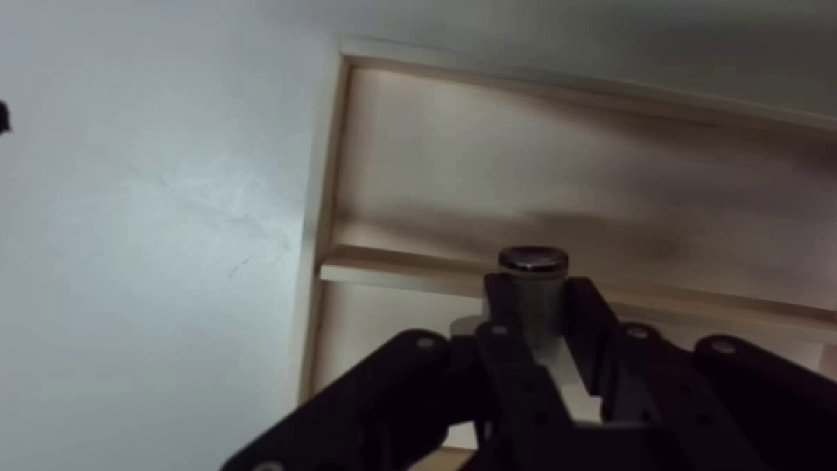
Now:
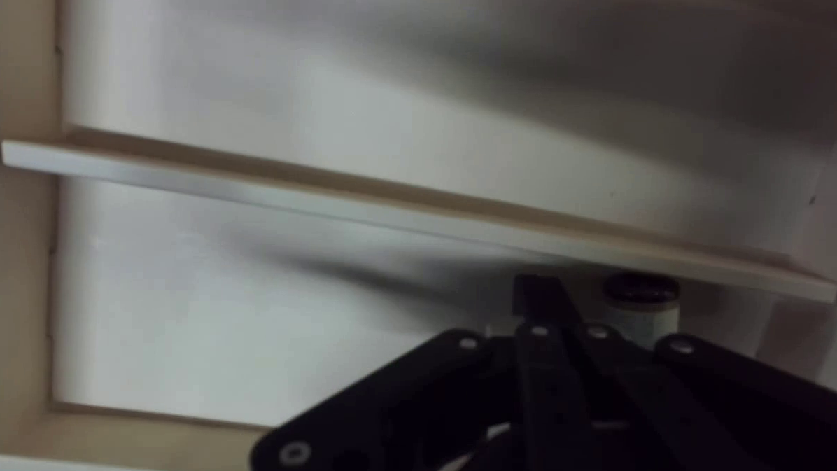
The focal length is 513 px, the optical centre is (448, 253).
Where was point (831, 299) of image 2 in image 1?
out of view
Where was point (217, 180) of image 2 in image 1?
[441, 281]
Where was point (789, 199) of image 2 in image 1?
[831, 270]
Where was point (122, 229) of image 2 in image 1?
[365, 312]
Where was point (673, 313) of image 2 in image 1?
hidden
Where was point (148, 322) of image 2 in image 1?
hidden
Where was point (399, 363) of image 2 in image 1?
on the gripper
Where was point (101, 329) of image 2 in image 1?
hidden
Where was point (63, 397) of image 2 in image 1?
hidden
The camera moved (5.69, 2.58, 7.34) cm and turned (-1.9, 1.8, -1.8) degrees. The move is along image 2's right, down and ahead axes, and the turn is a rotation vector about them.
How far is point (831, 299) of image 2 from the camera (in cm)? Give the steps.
Same point in image 1: out of view, so can't triangulate
Depth by eye ≈ 17.5 cm
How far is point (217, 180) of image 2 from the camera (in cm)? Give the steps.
Same point in image 1: (441, 281)
Lens distortion: small
Corrected for the turn = (441, 281) rotated by (1.9, -1.8, 1.8) degrees = (424, 263)
Shift in x = 424 - 217 = 207 px
Pixels from centre = 424 - 448 = -24 px
Depth = (focal length * move right - pixels from centre * move ahead) / shift = (513 * 5.69 - (-24) * 7.34) / 207 = (2918.97 - (-176.16)) / 207 = 3095.13 / 207 = 15.0 cm
